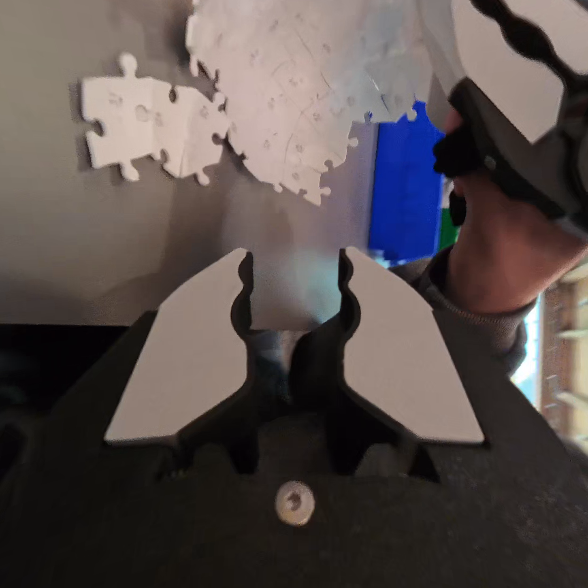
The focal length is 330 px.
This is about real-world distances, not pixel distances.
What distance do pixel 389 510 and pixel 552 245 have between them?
184mm

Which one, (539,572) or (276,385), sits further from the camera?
(276,385)

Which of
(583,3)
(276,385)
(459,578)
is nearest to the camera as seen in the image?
(459,578)

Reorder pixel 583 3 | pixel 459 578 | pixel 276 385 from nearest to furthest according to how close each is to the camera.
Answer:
1. pixel 459 578
2. pixel 583 3
3. pixel 276 385

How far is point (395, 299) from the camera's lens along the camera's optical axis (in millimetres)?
96

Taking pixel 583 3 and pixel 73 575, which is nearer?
pixel 73 575

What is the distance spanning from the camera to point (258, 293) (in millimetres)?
224

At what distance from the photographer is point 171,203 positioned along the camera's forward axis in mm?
145

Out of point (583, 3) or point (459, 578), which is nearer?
point (459, 578)

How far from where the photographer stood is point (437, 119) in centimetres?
17.5

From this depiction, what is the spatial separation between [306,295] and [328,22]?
0.202m

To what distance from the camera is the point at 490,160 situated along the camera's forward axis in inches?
5.38

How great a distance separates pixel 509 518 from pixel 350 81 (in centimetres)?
21.3

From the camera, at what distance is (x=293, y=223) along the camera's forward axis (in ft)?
0.859

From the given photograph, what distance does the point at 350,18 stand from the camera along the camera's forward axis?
6.49 inches

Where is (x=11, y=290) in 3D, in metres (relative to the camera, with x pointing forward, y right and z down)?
(0.096, -0.081, -0.002)

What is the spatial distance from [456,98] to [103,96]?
142 millimetres

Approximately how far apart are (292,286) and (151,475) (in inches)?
8.72

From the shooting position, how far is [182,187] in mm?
150

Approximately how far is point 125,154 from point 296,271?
0.580 feet

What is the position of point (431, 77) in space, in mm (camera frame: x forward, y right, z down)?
(161, 72, -113)

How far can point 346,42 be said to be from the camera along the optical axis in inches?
6.85

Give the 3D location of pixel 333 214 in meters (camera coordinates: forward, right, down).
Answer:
(0.352, 0.044, -0.090)
